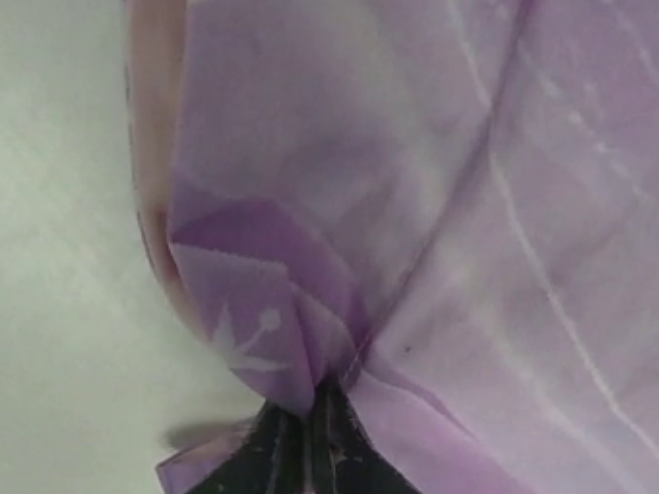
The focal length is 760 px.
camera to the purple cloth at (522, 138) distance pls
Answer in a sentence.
The camera's distance to the purple cloth at (522, 138) comes out to 12.2 centimetres.
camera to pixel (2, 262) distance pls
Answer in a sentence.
The camera's distance to pixel (2, 262) comes out to 12.6 centimetres.
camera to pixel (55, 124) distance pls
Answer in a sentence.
The camera's distance to pixel (55, 124) comes out to 11.3 centimetres.
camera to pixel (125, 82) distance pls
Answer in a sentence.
The camera's distance to pixel (125, 82) comes out to 11.1 centimetres.
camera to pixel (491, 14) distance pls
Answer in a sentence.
The camera's distance to pixel (491, 14) comes out to 11.1 centimetres.
